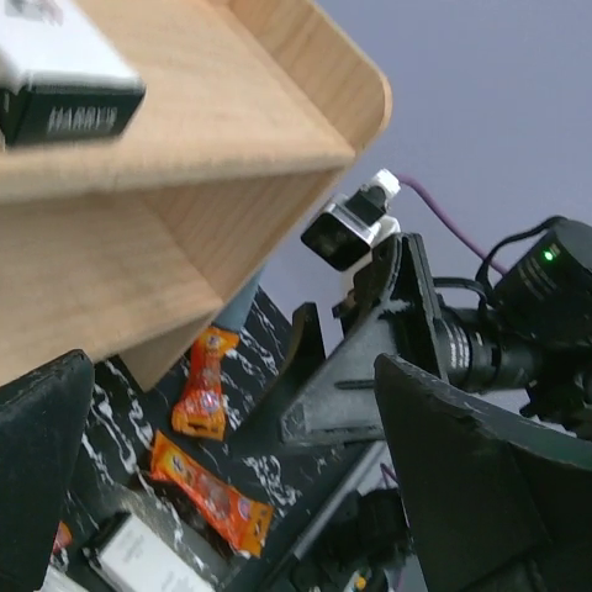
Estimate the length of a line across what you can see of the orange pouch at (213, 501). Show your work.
Actual span: about 17.2 cm
Endpoints: (152, 461), (265, 536)
Apparent span = sqrt((265 - 152)^2 + (536 - 461)^2) = 136 px
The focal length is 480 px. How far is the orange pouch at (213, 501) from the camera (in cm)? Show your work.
Distance = focal length * actual span / apparent span = 480 * 17.2 / 136 = 60.7 cm
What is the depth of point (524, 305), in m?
0.274
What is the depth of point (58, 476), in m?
0.119
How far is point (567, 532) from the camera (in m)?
0.064
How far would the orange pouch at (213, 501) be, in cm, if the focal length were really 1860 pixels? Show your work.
Distance = focal length * actual span / apparent span = 1860 * 17.2 / 136 = 235.2 cm
